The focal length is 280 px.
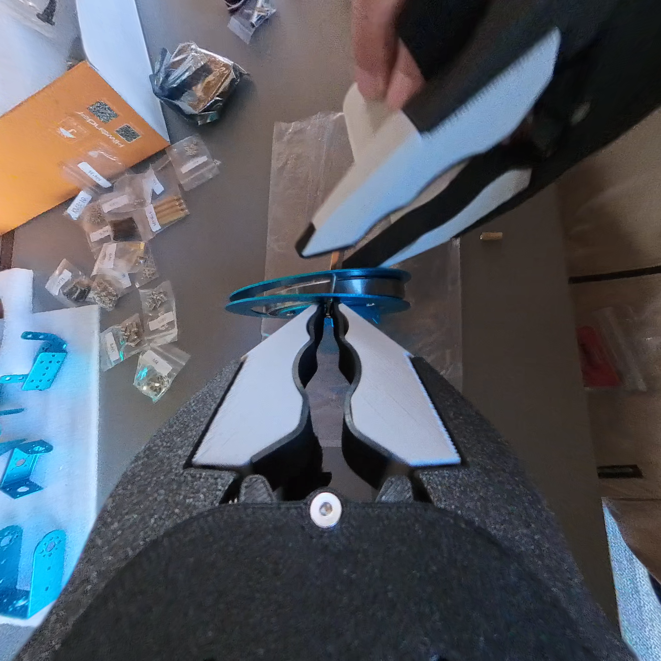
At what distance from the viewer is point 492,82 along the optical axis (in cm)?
7.9

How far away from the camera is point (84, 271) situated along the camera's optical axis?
12.19 inches

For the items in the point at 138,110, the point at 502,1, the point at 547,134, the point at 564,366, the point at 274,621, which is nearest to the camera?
the point at 274,621

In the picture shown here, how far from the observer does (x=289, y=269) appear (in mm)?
262

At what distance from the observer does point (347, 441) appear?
75mm

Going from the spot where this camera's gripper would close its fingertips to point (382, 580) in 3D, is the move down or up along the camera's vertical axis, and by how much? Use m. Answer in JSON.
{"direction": "down", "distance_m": 0.053}

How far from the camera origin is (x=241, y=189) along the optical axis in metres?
0.282

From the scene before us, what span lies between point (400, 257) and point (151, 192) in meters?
0.295

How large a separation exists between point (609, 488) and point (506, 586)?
0.809 ft

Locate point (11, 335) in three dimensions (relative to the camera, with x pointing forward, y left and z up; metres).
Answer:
(0.291, 0.335, -0.005)

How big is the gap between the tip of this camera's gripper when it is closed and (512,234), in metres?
0.179

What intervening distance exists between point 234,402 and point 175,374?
231 millimetres

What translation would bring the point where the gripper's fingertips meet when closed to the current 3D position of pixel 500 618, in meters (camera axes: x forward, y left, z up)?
(-0.113, -0.024, -0.056)

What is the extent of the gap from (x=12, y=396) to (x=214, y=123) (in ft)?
1.215

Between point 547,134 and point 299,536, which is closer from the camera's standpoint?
point 299,536

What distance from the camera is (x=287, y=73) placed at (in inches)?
11.27

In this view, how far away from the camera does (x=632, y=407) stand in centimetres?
19.6

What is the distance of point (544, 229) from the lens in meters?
0.223

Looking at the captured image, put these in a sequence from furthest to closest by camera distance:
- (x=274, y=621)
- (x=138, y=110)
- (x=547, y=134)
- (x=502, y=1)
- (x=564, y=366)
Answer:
(x=138, y=110)
(x=564, y=366)
(x=547, y=134)
(x=502, y=1)
(x=274, y=621)

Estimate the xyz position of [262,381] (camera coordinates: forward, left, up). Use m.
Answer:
(0.085, 0.021, -0.016)

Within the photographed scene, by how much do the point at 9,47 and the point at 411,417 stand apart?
510 millimetres

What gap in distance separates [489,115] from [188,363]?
11.14 inches

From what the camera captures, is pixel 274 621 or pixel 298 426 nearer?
pixel 274 621

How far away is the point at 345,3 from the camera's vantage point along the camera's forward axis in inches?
11.09

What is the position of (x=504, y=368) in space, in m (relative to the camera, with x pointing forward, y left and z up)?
(0.218, -0.136, -0.030)

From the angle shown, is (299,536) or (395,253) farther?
(395,253)

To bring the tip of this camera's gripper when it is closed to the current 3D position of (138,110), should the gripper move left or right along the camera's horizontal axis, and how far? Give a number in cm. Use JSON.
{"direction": "left", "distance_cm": 18.3}
